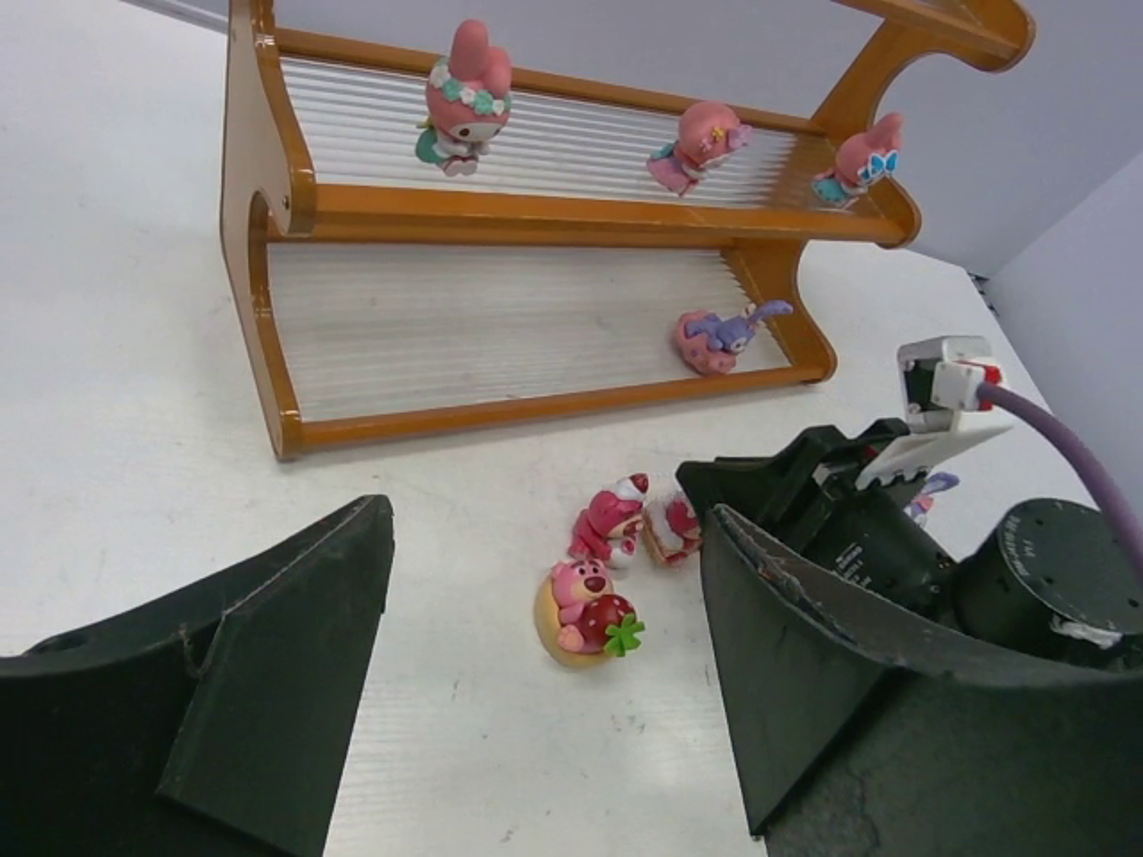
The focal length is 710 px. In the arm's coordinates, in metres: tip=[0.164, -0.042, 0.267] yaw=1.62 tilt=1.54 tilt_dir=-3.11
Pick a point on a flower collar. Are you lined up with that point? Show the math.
Flower collar: pixel (486, 106)
Going straight down, the gripper lands at: (347, 764)
Gap right in the image ≈ -0.017 m (measured in the arm's xy plane; from this camera angle, the point appears right of the landing spot)
Gap up in the image ≈ 0.255 m
Image right, in the arm's axes = (cos(yaw), sin(yaw)) = (cos(1.62), sin(1.62)) = (-0.049, 0.999)
Image up, in the arm's axes = (-sin(yaw), cos(yaw)) = (-0.999, -0.049)
Move = gap right * image right + gap up * image up = -0.017 * (-0.049, 0.999) + 0.255 * (-0.999, -0.049) = (-0.254, -0.029) m
Goal = tip + move = (0.164, -0.042) + (-0.254, -0.029) = (-0.090, -0.071) m
Distance to move = sqrt((-0.254)^2 + (-0.029)^2) = 0.256 m
Lined up (within 0.02 m)? 0.256 >= 0.02, so no
